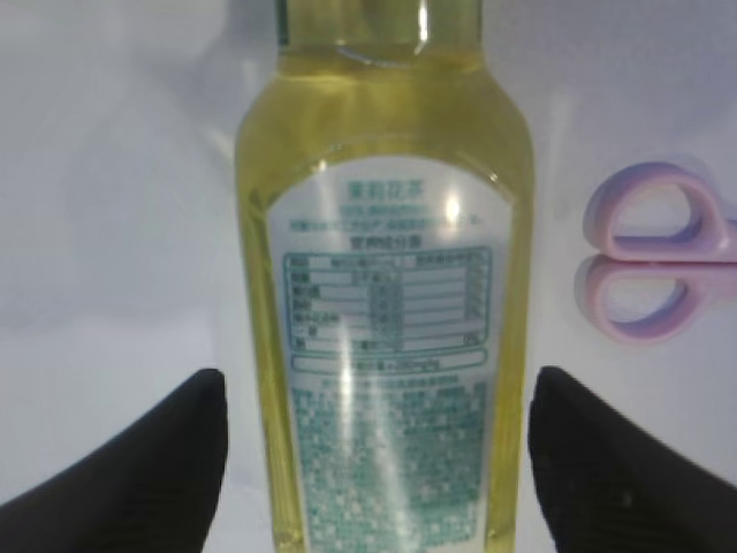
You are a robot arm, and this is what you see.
Checking alignment with the pink scissors: does the arm go left or right?

Right.

how should u move the fingers to reach the bottle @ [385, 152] (side, height, depth)
A rough figure will do. Don't use digits.

Zero centimetres right, six centimetres up, zero centimetres back.

Would the gripper still be short of the pink scissors after advancing 4 centimetres in the direction it points? (Y/N)

Y.

For the hand to aim right at the pink scissors, up or down according to its camera?

Up.

